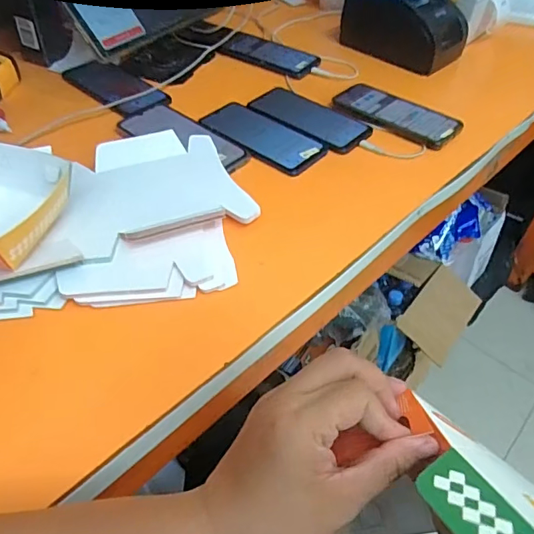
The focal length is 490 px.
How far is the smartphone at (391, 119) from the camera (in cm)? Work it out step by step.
Edges: (340, 92), (453, 137)
True size across the view ≈ 16.9 cm
Size in pixels = √((453 − 340)² + (137 − 92)²) = 122 px
Distance = focal length × true size / size in pixels = 490 × 16.9 / 122 = 67.9 cm
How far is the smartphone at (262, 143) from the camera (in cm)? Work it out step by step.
Edges: (212, 113), (313, 163)
True size across the view ≈ 14.6 cm
Size in pixels = √((313 − 212)² + (163 − 113)²) = 113 px
Distance = focal length × true size / size in pixels = 490 × 14.6 / 113 = 63.3 cm
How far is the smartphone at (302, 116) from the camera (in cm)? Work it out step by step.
Edges: (258, 96), (361, 141)
True size across the view ≈ 15.2 cm
Size in pixels = √((361 − 258)² + (141 − 96)²) = 112 px
Distance = focal length × true size / size in pixels = 490 × 15.2 / 112 = 66.5 cm
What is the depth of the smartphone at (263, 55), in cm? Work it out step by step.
Edges: (227, 41), (312, 69)
True size across the view ≈ 14.3 cm
Size in pixels = √((312 − 227)² + (69 − 41)²) = 89 px
Distance = focal length × true size / size in pixels = 490 × 14.3 / 89 = 78.7 cm
